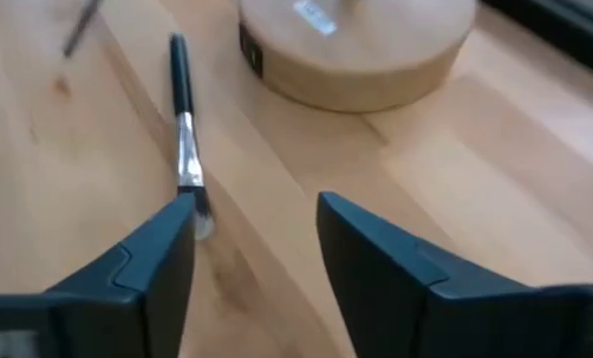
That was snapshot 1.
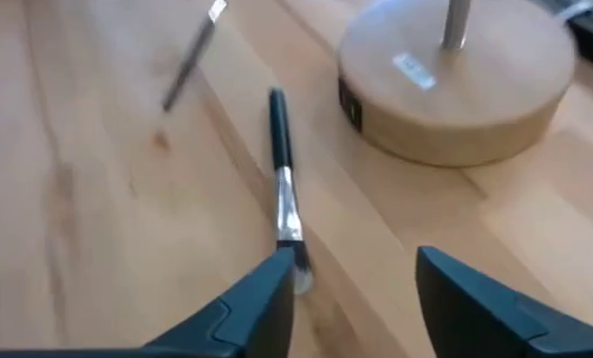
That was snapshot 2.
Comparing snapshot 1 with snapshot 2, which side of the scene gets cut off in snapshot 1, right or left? Left
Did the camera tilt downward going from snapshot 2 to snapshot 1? Yes
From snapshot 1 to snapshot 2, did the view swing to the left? Yes
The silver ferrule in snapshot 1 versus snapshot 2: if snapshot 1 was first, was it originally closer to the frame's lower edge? No
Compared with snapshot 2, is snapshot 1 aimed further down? Yes
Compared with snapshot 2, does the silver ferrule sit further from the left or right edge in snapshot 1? Right
